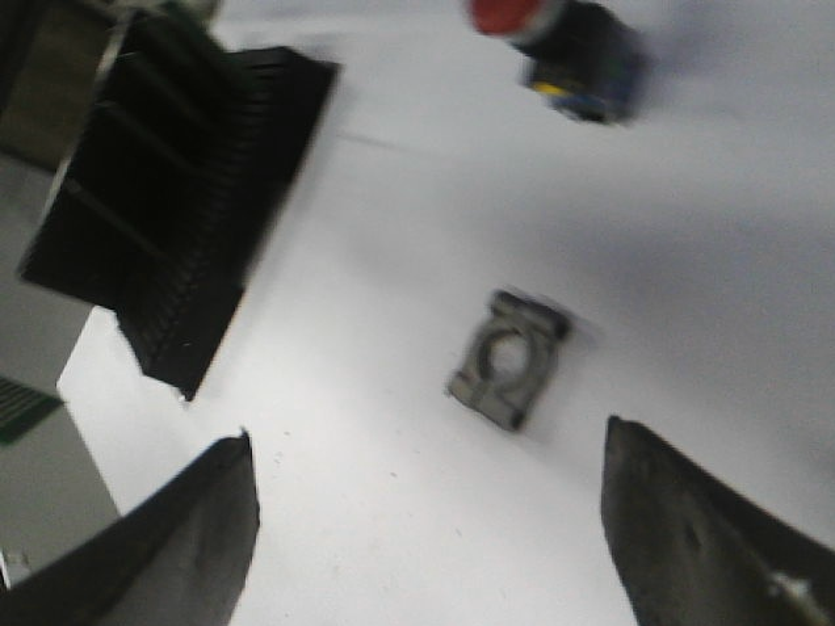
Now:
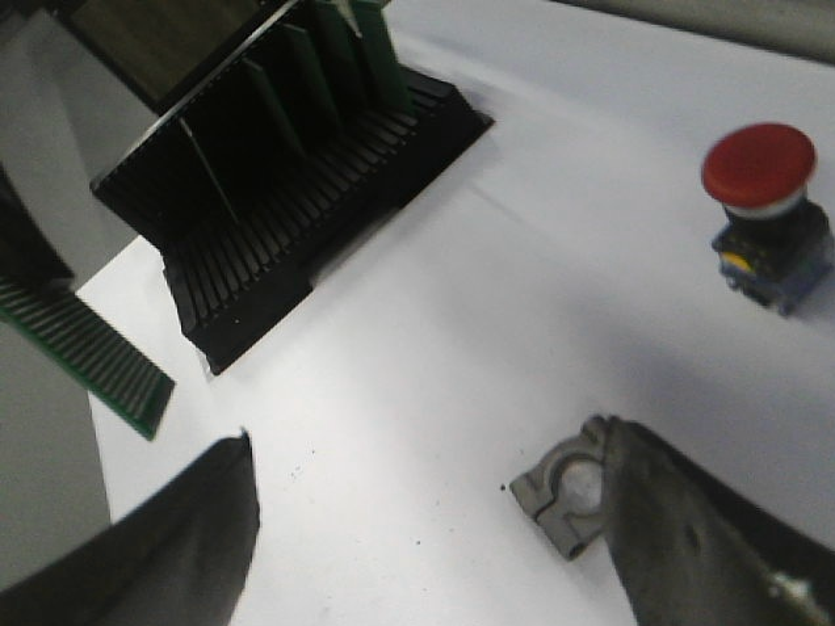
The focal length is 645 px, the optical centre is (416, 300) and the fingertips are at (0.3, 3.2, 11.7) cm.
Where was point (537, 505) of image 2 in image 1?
[472, 395]
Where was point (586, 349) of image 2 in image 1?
[478, 236]
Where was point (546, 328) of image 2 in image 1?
[441, 233]
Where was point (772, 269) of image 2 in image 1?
[580, 82]
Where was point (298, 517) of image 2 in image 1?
[290, 497]
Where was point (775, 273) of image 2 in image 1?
[584, 84]
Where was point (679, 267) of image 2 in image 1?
[527, 123]
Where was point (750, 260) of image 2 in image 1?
[558, 82]
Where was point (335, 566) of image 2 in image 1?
[332, 527]
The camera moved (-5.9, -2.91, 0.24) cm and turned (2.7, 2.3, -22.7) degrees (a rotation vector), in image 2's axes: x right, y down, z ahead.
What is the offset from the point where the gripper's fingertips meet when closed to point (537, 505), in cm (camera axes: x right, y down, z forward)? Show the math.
Match in image 1: (472, 395)
Lens distortion: small
Without the rotation = (472, 395) rotated by (-2.7, -2.3, 22.7) degrees = (400, 435)
Shift in x = 400 - 537 = -137 px
Pixels from centre = 400 - 416 = -16 px
Depth = (focal length * move right - pixels from centre * move ahead) / shift = (645 * (-5.9) - (-16) * 0.24) / (-137) = (-3805.5 - (-3.84)) / (-137) = -3801.66 / (-137) = 27.7 cm
Right of the camera = (x - centre x) * depth / focal length = (537 - 416) * 27.7 / 645 = 5.2 cm
Down from the camera = (y - centre y) * depth / focal length = (505 - 300) * 27.7 / 645 = 8.8 cm
From the fingertips = (right, down, depth) - fingertips = (5.2, 8.8, 27.7) - (0.3, 3.2, 11.7) = (4.9, 5.6, 16.0) cm
Between the fingers? no
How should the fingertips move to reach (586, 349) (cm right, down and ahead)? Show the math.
Match in image 1: (478, 236)
Lens distortion: small
Without the rotation = (478, 236) rotated by (-2.7, -2.3, 22.7) degrees = (466, 290)
Shift in x = 466 - 586 = -120 px
Pixels from centre = 466 - 416 = 50 px
Depth = (focal length * move right - pixels from centre * move ahead) / shift = (645 * (-5.9) - 50 * 0.24) / (-120) = (-3805.5 - 12) / (-120) = -3817.5 / (-120) = 31.8 cm
Right of the camera = (x - centre x) * depth / focal length = (586 - 416) * 31.8 / 645 = 8.4 cm
Down from the camera = (y - centre y) * depth / focal length = (349 - 300) * 31.8 / 645 = 2.4 cm
From the fingertips = (right, down, depth) - fingertips = (8.4, 2.4, 31.8) - (0.3, 3.2, 11.7) = (8.1, -0.8, 20.1) cm
Between the fingers? no
